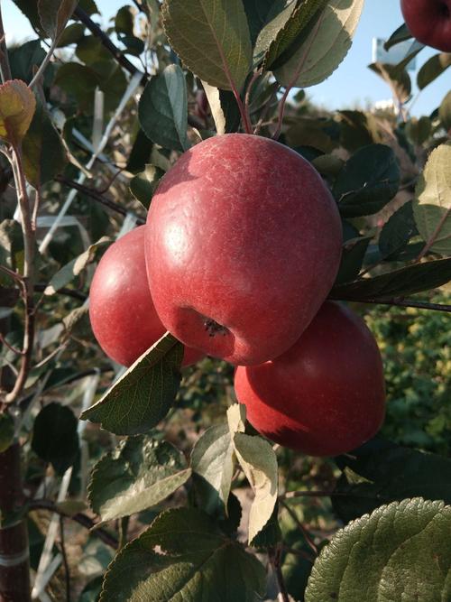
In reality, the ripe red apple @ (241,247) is 8.0 centimetres wide.
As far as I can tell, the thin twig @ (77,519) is 52.9 centimetres from the camera.
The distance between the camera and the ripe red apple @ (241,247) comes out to 29.3 centimetres.
